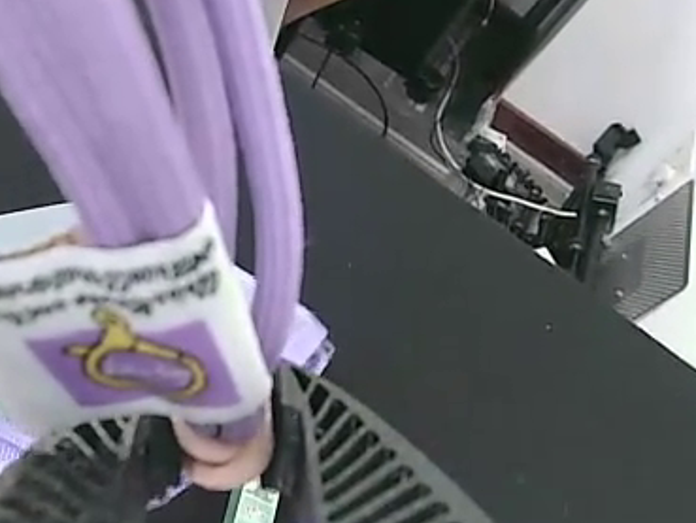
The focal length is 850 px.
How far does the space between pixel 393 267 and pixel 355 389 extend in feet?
0.26

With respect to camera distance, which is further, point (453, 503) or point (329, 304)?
point (329, 304)

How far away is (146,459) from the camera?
0.11 meters

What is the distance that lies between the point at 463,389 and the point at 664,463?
0.405 ft

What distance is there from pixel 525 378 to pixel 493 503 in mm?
75

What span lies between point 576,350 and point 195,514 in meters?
0.24

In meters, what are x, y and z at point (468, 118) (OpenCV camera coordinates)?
(0.246, -0.294, 1.773)

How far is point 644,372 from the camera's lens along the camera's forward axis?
1.647 feet

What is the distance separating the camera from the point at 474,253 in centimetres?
48.7

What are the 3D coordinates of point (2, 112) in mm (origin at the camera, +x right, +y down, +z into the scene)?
(-163, -71, 393)

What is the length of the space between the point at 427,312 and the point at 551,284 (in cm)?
9.3

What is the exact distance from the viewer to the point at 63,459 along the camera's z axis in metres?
0.10

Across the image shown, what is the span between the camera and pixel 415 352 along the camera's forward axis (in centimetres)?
43.4

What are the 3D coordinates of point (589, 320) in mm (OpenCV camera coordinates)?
(137, 33, 503)

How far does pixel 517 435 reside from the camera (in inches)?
17.27

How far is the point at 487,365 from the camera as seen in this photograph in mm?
452

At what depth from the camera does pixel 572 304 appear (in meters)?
0.50

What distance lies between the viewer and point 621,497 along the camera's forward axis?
448 millimetres

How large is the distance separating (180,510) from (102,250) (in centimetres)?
27.6

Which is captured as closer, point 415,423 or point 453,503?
point 453,503
